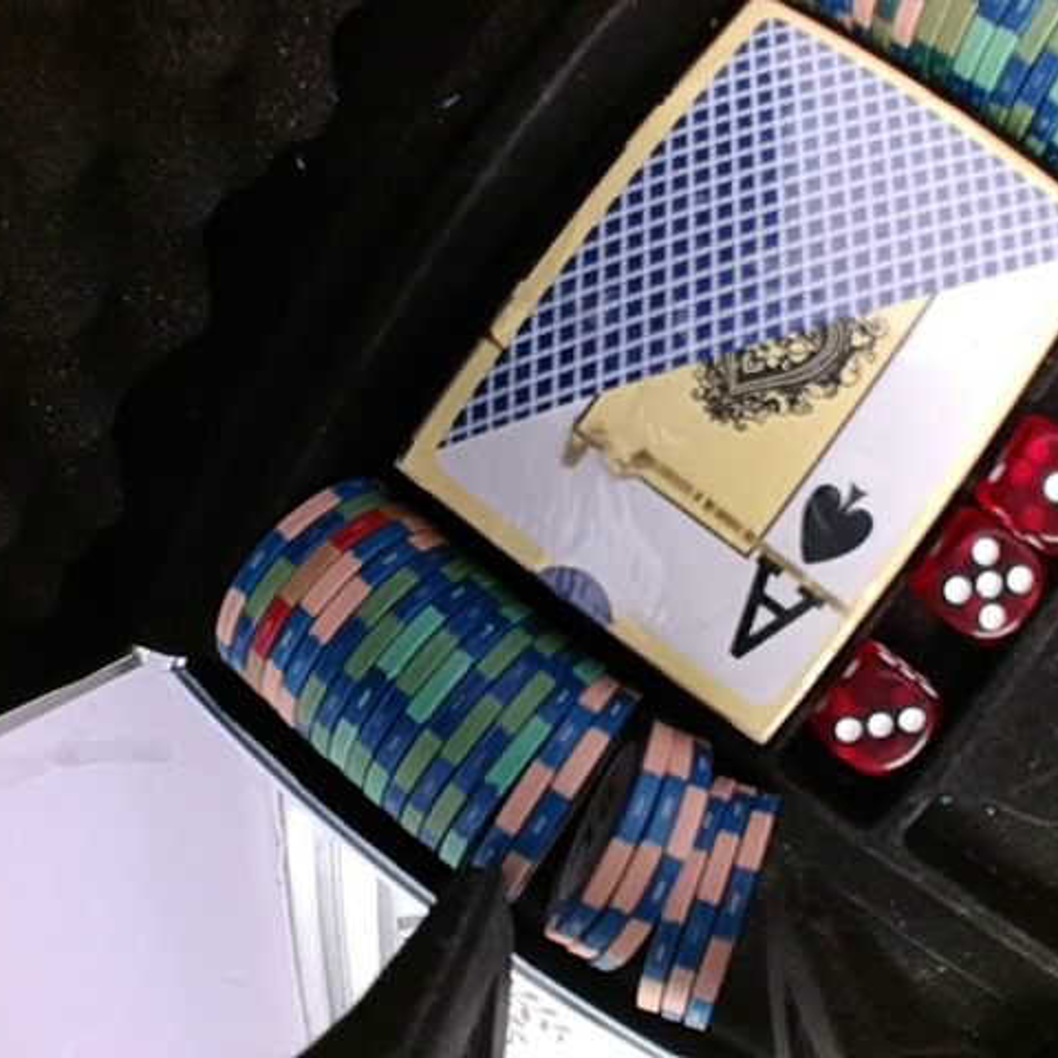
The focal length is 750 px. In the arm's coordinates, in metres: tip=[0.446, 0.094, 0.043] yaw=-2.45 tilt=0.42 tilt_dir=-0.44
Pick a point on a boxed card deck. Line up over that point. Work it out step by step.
Boxed card deck: at (765, 364)
Spot straight below the gripper: (640, 899)
Gap right in the image ≈ 0.015 m
Gap up in the image ≈ 0.072 m
Image right, in the arm's axes = (cos(yaw), sin(yaw)) = (cos(-2.45), sin(-2.45)) = (-0.770, -0.638)
Image up, in the arm's axes = (-sin(yaw), cos(yaw)) = (0.638, -0.770)
Move = gap right · image right + gap up · image up = 0.015 · (-0.770, -0.638) + 0.072 · (0.638, -0.770) = (0.034, -0.065) m
New position = tip + move = (0.446, 0.094) + (0.034, -0.065) = (0.480, 0.029) m
Distance to move = √(0.034² + (-0.065)²) = 0.073 m
Lined up before the move (within 0.02 m)? 0.073 ≥ 0.02, so no
